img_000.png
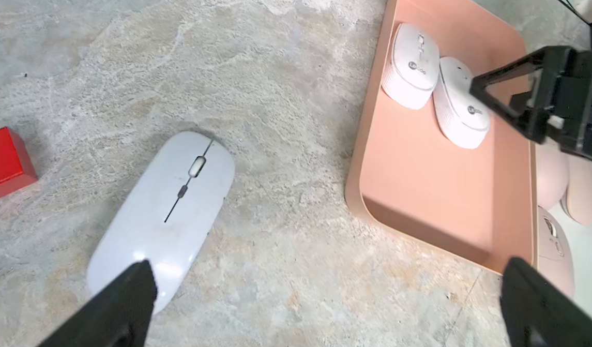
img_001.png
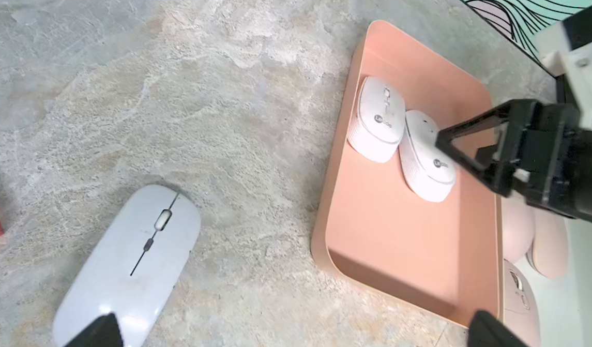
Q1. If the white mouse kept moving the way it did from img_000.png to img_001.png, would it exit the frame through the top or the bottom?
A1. The bottom.

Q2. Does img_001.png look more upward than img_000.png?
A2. Yes.

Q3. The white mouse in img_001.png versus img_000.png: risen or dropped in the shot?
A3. Dropped.

